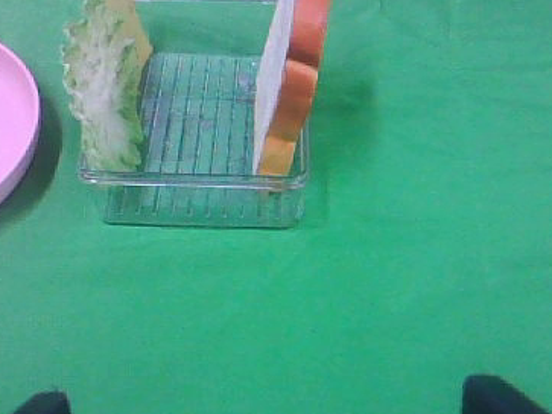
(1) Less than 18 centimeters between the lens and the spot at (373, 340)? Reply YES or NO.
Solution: NO
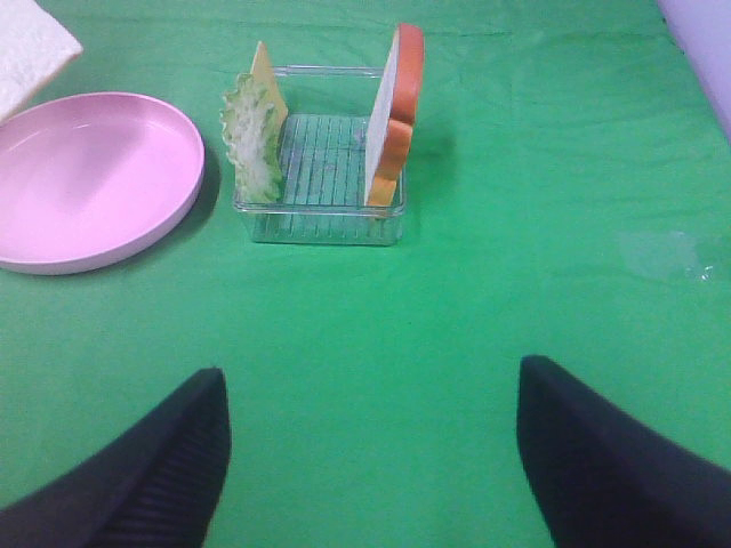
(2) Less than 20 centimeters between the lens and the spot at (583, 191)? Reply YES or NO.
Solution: NO
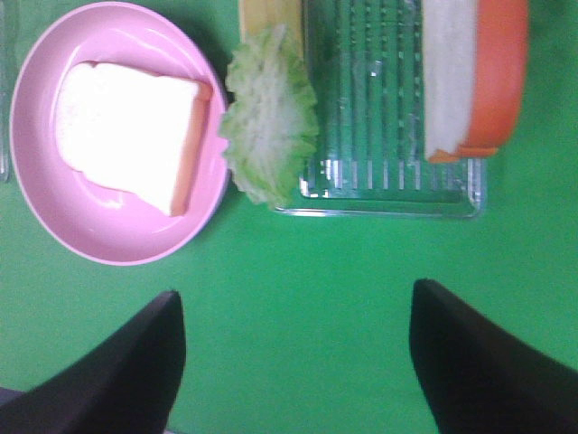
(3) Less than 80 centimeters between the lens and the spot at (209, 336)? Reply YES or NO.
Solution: YES
